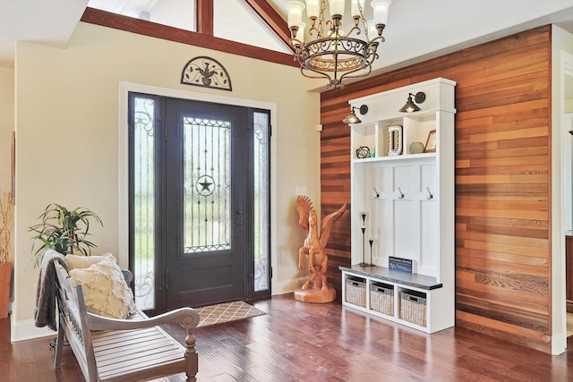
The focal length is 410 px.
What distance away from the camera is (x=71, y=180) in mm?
3846

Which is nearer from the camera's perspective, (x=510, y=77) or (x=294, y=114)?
(x=510, y=77)

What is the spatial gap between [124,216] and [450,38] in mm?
3540

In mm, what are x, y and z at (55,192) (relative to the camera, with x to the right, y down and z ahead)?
(-2119, 16, 3775)

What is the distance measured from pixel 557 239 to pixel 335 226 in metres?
2.53

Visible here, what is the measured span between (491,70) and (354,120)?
4.25 feet

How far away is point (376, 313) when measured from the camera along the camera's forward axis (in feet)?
13.9

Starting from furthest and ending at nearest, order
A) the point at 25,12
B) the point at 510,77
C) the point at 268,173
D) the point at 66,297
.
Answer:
the point at 268,173
the point at 510,77
the point at 25,12
the point at 66,297

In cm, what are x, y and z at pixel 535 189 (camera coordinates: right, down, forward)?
(206, -1, 340)

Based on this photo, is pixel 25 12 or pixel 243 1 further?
pixel 243 1

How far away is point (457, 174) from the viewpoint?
3998 mm

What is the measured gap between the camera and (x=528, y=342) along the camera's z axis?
11.2ft

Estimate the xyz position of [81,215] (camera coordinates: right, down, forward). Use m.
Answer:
(-1.78, 0.21, 3.57)

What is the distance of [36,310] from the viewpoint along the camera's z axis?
9.36 ft

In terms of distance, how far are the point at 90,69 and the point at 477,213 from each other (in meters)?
3.89

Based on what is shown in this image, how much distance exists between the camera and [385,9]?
2.80 meters

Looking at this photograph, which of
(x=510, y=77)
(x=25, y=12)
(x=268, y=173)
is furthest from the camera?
(x=268, y=173)

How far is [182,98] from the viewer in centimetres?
442

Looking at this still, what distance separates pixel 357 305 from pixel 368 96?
231 cm

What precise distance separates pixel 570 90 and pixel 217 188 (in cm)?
392

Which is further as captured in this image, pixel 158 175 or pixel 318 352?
pixel 158 175

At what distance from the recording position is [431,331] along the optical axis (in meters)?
3.74

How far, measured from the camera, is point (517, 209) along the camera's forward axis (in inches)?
139
